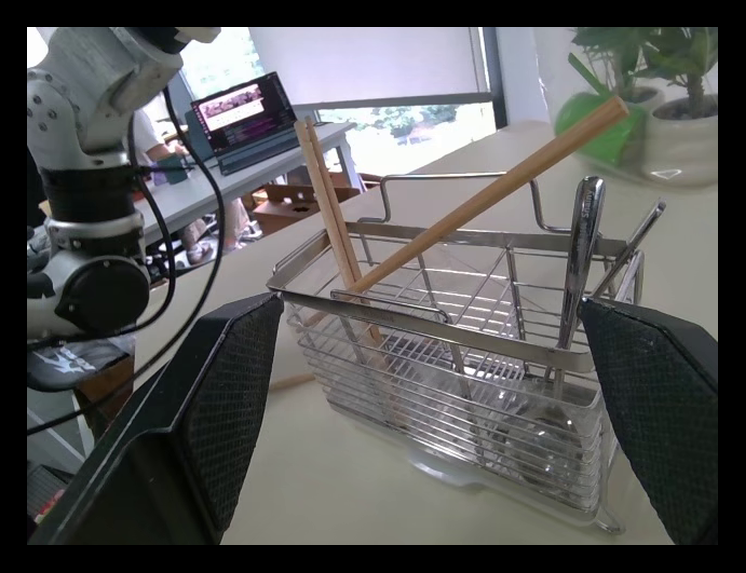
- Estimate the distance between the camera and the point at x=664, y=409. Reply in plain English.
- Its depth is about 7.1 centimeters.
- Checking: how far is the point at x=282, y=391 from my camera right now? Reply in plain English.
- Maybe 41.8 centimeters.
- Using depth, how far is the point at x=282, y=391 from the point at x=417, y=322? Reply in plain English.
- It comes to 25.7 centimeters.
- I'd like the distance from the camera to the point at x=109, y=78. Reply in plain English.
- Somewhere near 26.6 centimeters.
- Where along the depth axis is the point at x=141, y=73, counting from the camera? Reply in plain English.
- Close to 27.2 centimeters.
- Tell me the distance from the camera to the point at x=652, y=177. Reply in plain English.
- 53.0 centimeters.
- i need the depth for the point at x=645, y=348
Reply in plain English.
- 7.6 centimeters or so.
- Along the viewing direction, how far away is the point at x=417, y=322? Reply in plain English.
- That's 20.2 centimeters.
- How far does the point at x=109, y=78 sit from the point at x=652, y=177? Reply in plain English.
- Roughly 58.4 centimeters.
